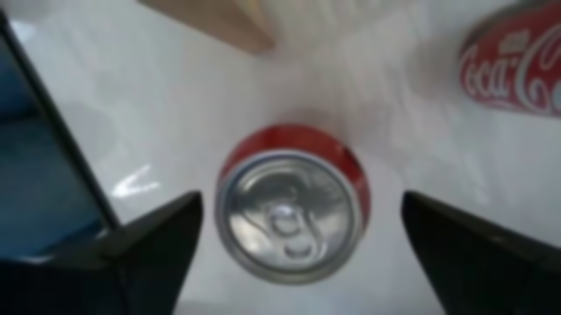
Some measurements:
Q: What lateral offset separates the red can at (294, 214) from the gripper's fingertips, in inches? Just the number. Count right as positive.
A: -0.2
